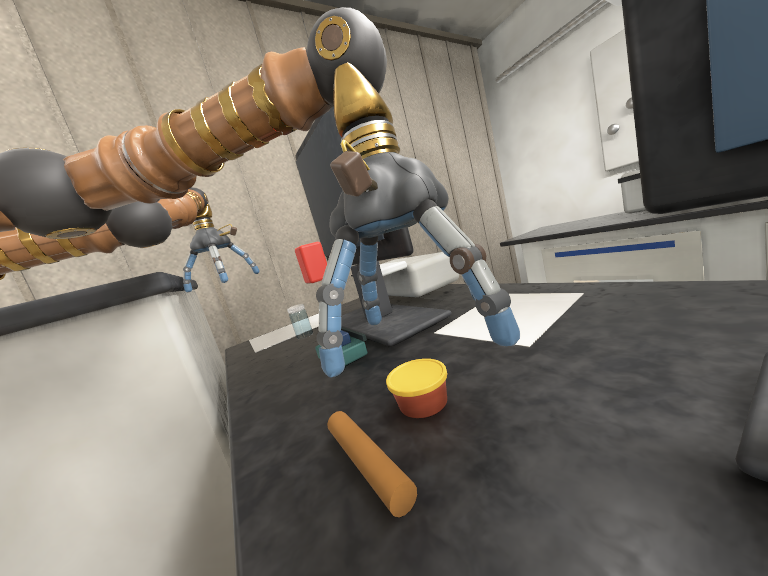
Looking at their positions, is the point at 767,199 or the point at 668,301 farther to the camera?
the point at 767,199

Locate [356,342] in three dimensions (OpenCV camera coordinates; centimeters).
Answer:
(-7.4, 14.7, 72.6)

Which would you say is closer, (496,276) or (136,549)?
(136,549)

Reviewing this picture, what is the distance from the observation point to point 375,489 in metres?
0.304

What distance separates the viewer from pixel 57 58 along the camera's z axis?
55.50 inches

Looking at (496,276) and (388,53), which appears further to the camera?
(496,276)

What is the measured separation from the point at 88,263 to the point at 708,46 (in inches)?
89.25

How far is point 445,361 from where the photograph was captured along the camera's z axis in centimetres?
58.7

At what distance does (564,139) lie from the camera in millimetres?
2914

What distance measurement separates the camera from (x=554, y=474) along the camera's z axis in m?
0.287

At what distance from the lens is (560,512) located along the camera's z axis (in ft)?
0.824

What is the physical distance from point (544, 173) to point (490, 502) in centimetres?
374.9

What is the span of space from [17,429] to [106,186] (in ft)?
2.406

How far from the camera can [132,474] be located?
0.721 metres

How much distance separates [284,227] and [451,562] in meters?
2.053

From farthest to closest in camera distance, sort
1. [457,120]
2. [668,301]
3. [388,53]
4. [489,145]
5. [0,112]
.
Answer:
[489,145] > [457,120] > [388,53] > [0,112] > [668,301]

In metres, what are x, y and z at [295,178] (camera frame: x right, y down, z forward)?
(-0.669, -0.828, 2.038)

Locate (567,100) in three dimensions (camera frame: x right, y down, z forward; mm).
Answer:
(1900, -1941, 2789)

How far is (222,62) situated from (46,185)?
2134 mm

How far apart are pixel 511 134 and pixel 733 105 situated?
12.468 feet

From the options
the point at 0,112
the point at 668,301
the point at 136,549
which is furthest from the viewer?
the point at 0,112

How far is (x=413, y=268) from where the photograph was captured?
106.2 centimetres

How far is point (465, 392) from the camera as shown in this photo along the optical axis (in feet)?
1.520
